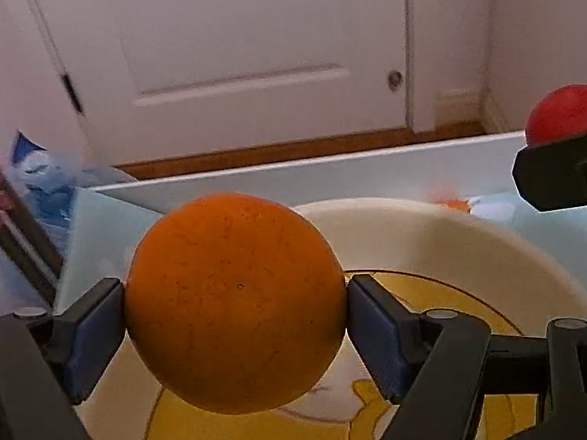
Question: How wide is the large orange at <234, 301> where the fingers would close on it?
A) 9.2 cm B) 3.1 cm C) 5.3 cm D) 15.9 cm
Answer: C

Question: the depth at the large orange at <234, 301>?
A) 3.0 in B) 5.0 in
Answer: B

